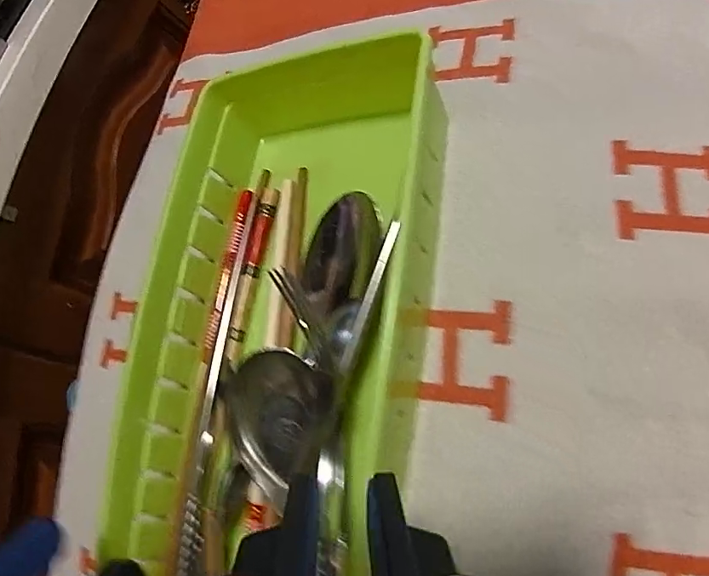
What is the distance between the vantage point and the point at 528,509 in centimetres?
16.0

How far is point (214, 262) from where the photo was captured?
245mm

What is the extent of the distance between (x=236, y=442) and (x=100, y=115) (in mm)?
343

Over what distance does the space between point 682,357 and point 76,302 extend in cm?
40.4

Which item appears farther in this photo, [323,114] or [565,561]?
[323,114]

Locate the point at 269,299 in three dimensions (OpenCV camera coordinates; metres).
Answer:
(-0.038, 0.005, 0.232)

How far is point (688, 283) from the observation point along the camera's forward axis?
16.0 cm

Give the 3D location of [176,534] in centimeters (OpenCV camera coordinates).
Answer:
(-7.9, 10.8, 20.3)

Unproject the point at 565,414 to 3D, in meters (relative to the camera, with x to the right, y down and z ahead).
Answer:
(0.073, 0.042, 0.166)

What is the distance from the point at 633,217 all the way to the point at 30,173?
0.385 meters

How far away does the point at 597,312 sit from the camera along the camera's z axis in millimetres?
173

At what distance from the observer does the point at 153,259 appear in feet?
0.706

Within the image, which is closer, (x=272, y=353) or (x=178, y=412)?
(x=272, y=353)

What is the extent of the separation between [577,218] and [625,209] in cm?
2.0

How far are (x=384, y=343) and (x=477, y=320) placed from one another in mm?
55

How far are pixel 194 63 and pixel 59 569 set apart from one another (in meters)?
0.336

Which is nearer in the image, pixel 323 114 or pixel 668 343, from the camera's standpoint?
pixel 668 343

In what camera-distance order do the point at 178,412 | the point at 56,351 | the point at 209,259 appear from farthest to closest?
the point at 56,351
the point at 209,259
the point at 178,412

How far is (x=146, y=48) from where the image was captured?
434 millimetres

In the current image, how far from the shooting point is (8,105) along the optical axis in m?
0.296

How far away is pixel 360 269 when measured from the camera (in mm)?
194

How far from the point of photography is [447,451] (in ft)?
0.590

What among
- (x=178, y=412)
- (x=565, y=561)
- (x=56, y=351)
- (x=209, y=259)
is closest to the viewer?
(x=565, y=561)
